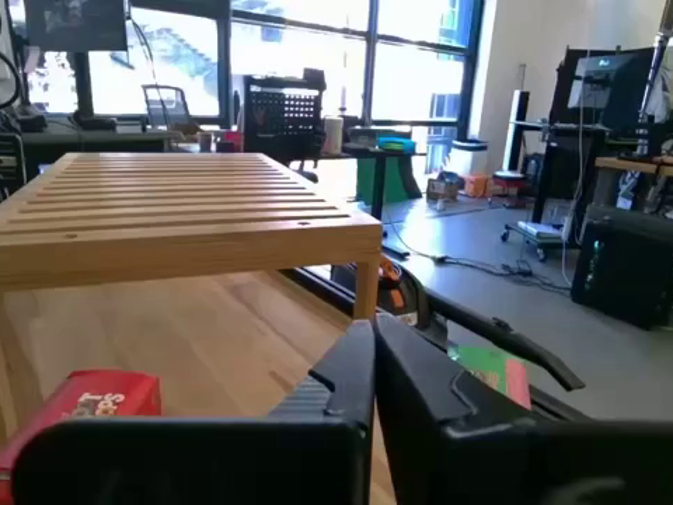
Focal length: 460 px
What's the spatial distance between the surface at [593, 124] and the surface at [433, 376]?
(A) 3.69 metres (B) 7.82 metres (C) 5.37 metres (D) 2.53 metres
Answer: A
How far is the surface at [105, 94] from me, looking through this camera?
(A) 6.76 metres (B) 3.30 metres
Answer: B
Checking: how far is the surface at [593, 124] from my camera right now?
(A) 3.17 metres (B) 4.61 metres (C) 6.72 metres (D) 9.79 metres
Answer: A
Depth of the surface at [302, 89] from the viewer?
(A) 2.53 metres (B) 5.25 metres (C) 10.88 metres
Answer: A
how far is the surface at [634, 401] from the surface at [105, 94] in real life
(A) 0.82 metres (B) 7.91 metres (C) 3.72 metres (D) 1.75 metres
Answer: C
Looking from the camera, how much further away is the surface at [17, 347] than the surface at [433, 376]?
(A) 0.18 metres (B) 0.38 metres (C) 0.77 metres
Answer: B
